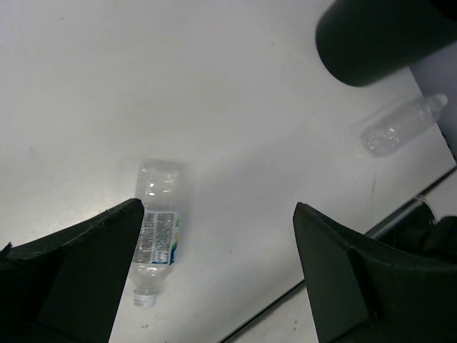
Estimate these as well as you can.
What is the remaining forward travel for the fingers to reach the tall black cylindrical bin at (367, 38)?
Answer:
About 0.369 meters along the axis.
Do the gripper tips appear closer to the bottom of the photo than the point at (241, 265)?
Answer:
No.
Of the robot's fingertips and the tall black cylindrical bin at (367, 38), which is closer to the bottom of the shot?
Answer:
The robot's fingertips are closer to the bottom edge than the tall black cylindrical bin at (367, 38).
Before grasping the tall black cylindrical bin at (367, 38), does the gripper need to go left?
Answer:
No
